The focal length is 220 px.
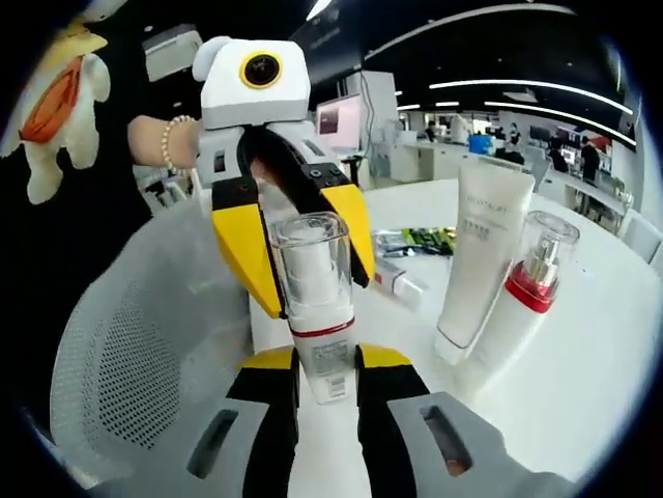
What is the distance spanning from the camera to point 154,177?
3.85m

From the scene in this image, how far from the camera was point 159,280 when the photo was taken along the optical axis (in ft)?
0.76

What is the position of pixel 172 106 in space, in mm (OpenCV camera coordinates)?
(-3134, -2912, 2862)

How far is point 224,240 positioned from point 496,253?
0.528ft

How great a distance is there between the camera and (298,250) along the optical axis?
75 mm

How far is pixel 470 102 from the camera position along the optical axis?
3.51 meters

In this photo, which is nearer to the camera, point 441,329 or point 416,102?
point 441,329

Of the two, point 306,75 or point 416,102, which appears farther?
point 416,102

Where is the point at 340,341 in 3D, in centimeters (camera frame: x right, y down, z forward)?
(0.6, 4.1, 9.3)

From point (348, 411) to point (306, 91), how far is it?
262mm

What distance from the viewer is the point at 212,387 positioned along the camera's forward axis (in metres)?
0.20

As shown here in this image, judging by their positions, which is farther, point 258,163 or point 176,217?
point 176,217

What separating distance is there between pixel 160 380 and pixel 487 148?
10.114ft

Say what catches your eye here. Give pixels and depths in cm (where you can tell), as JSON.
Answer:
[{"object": "table", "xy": [580, 384]}, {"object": "pump bottle", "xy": [314, 311], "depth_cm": 8.4}, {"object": "white tube", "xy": [479, 259], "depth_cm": 13.1}]

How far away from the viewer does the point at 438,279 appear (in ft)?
0.99

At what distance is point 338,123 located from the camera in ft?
2.65

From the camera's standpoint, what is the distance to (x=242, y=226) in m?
0.09

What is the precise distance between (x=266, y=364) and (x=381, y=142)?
14.245 feet
